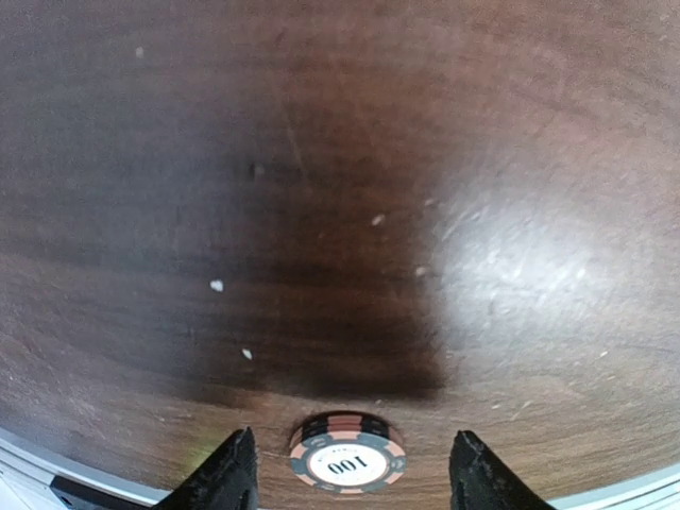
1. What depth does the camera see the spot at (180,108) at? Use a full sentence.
The spot at (180,108) is at a depth of 6.8 centimeters.
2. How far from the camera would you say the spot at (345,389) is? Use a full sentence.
The spot at (345,389) appears at a camera distance of 10.2 centimeters.
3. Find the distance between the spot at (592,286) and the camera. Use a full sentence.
From the viewpoint of this photo, the spot at (592,286) is 8.7 centimeters away.
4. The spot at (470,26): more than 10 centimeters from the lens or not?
nope
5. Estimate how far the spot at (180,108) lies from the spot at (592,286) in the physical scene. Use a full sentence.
The estimated distance from the spot at (180,108) to the spot at (592,286) is 11.6 centimeters.
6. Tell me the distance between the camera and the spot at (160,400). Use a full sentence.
The spot at (160,400) is at a depth of 10.8 centimeters.
